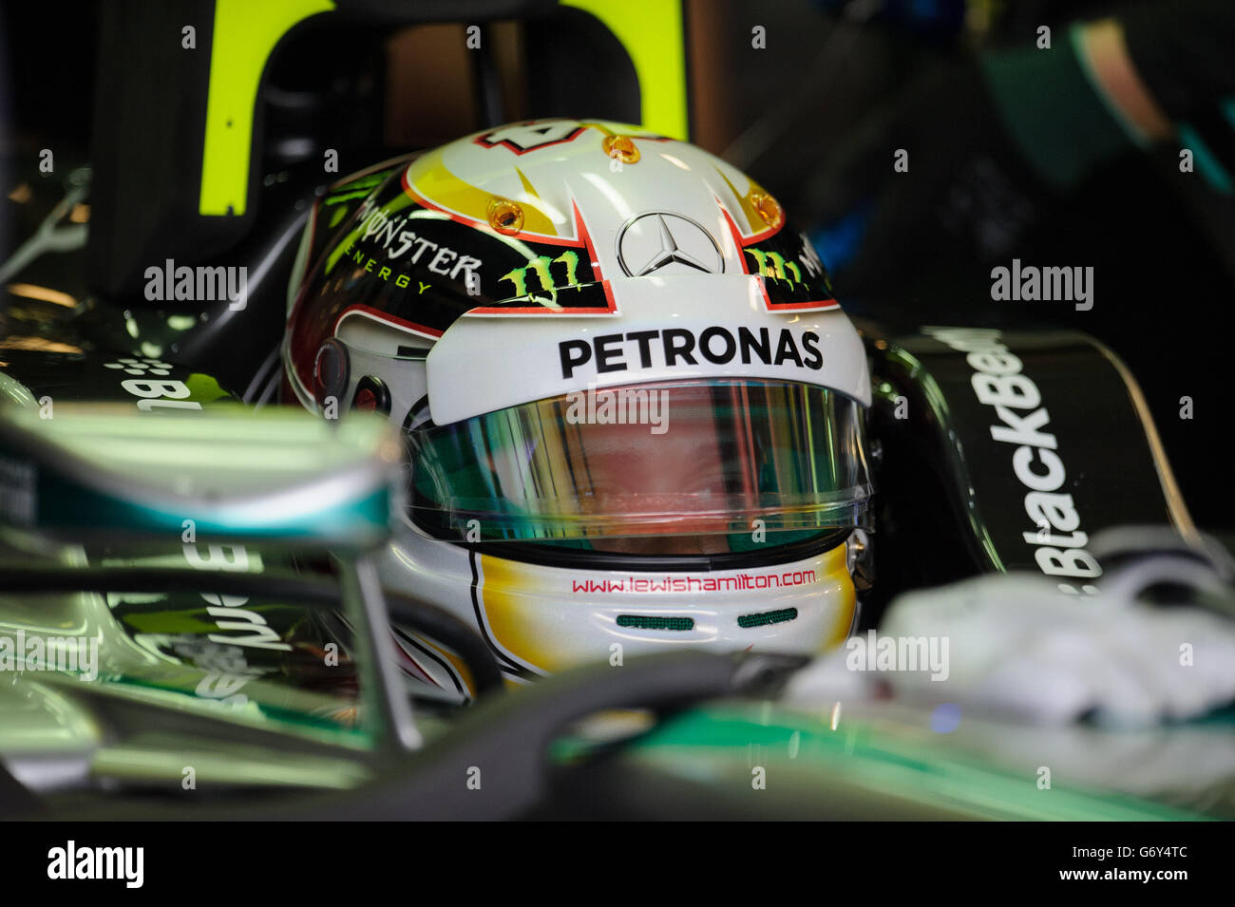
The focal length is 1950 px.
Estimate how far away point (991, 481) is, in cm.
99.7
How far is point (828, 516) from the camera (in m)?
0.954
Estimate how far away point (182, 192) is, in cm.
110.2
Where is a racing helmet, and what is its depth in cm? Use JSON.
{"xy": [594, 396], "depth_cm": 92.3}
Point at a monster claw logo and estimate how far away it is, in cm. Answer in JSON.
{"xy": [544, 274], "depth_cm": 94.7}
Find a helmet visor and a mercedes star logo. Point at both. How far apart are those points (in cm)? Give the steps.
Helmet visor: at (645, 464), depth ≈ 93.4 cm
Mercedes star logo: at (667, 246), depth ≈ 95.5 cm
Gap across the image ≈ 10.8 cm
Depth gap = 95.5 - 93.4 = 2.1 cm
Distance = √(gap across the image² + depth gap²) = √(10.8² + 2.1²) = 11.0 cm
